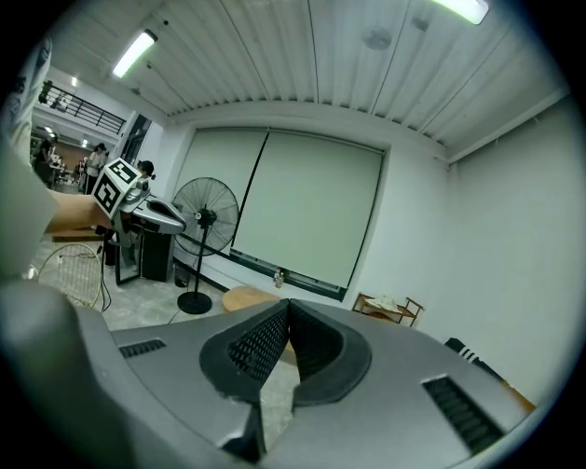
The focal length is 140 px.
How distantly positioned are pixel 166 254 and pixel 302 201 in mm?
1969

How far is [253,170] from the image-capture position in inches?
76.59

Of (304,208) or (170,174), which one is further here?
(170,174)

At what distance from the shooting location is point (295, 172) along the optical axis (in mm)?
1837

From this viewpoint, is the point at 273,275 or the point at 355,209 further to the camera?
the point at 273,275

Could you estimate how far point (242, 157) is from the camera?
6.492 feet

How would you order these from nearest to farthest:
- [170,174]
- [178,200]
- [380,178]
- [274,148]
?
[178,200]
[380,178]
[274,148]
[170,174]

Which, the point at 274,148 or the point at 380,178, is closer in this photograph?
the point at 380,178

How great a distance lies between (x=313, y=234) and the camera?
1.813 meters

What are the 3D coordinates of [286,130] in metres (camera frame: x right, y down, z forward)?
(-0.097, -1.564, 1.825)

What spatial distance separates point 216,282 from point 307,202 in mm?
1751

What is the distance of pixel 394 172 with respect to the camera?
56.02 inches

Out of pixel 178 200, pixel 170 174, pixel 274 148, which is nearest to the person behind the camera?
pixel 178 200

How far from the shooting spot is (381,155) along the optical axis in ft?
5.327

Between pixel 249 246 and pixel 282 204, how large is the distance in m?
0.762

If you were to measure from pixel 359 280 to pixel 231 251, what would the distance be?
6.004 ft

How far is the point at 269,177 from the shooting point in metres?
1.900

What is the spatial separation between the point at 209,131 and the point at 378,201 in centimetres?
317.2

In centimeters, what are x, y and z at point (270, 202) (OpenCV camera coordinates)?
(-30.8, -43.7, 190.3)

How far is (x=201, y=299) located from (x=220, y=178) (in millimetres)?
1802

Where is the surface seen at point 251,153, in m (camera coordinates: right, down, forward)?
(-0.648, -1.252, 1.953)

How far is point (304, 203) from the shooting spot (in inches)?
71.89

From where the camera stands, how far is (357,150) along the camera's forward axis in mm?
1691
